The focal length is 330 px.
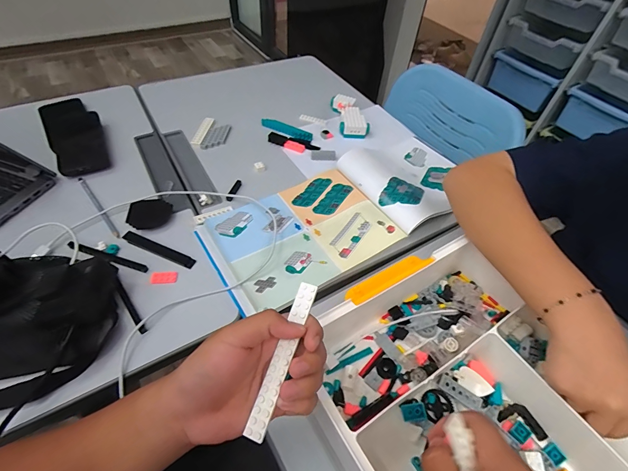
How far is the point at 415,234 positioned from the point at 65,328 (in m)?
0.489

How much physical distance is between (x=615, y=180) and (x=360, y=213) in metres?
0.317

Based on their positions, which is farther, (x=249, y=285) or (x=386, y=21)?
(x=386, y=21)

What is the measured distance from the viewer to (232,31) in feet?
7.734

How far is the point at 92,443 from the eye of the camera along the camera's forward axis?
26.2 cm

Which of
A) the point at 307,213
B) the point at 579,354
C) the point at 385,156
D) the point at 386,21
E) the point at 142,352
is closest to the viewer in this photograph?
the point at 579,354

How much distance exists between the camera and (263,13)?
1.938 metres

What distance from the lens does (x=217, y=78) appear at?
0.901m

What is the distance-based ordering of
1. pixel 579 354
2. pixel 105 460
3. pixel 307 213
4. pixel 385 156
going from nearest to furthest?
pixel 105 460 < pixel 579 354 < pixel 307 213 < pixel 385 156

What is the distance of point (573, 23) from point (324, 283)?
1.317 meters

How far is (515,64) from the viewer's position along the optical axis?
1306 mm

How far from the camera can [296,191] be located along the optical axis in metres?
0.573

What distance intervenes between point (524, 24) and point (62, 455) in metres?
1.676

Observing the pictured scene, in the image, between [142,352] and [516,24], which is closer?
[142,352]

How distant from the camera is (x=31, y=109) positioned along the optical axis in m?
0.657

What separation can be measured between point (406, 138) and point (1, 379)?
73.5 cm

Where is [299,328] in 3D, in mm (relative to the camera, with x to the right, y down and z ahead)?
(-12, 75, 264)

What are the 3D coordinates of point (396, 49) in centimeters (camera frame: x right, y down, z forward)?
(31.0, -69.5, 123.1)

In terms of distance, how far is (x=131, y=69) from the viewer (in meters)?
1.926

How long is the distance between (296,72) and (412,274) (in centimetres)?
83.3

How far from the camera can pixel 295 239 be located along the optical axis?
1.648 feet

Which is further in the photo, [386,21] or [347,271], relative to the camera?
[386,21]

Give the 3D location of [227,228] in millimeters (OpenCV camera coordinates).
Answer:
(-132, -10, 504)
